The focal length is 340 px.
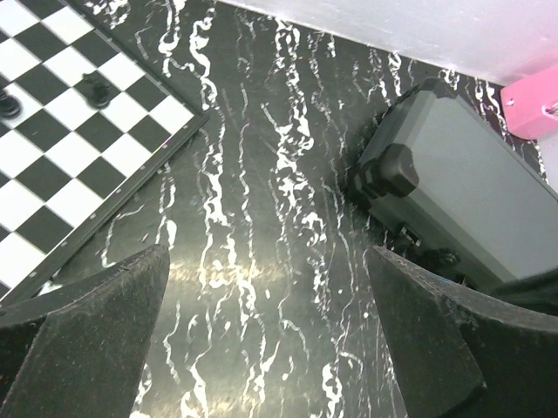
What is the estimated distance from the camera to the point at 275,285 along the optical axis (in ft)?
1.355

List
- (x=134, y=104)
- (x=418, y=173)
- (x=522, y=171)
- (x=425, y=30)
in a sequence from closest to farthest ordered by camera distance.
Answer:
(x=134, y=104)
(x=418, y=173)
(x=522, y=171)
(x=425, y=30)

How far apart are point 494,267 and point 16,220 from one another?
54.0 cm

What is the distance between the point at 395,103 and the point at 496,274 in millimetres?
292

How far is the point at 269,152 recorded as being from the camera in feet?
1.497

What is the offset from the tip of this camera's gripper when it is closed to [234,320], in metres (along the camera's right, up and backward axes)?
(-0.040, -0.105, -0.235)

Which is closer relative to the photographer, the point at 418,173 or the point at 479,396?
the point at 479,396

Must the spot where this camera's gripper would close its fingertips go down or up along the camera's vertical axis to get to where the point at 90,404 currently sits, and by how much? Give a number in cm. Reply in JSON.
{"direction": "down", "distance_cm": 3.1}

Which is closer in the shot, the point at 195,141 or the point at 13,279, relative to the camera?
the point at 13,279

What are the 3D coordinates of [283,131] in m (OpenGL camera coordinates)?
(0.016, 0.112, -0.473)

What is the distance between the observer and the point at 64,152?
0.336m

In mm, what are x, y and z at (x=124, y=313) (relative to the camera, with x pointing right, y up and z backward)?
(-46, -32, -105)

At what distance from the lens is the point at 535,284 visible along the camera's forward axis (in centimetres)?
30.9

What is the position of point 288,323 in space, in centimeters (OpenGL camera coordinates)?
(1.9, -13.4, -40.8)

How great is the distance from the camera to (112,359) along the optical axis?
0.097 m

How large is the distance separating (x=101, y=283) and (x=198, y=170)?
0.324 metres

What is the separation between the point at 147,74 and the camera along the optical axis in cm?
39.2

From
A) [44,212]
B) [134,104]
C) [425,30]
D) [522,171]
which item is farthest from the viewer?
[425,30]

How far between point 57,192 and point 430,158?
1.388 feet

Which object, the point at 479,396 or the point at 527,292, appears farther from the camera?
the point at 527,292

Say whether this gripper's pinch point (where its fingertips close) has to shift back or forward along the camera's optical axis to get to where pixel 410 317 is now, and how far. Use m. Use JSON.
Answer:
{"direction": "back", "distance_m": 0.044}

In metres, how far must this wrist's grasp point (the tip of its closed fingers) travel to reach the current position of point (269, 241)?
0.276

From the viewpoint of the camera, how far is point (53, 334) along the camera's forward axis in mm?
71

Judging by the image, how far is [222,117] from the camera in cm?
44.1

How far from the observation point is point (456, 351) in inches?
3.14

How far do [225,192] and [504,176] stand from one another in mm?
397

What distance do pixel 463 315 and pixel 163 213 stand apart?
13.68 inches
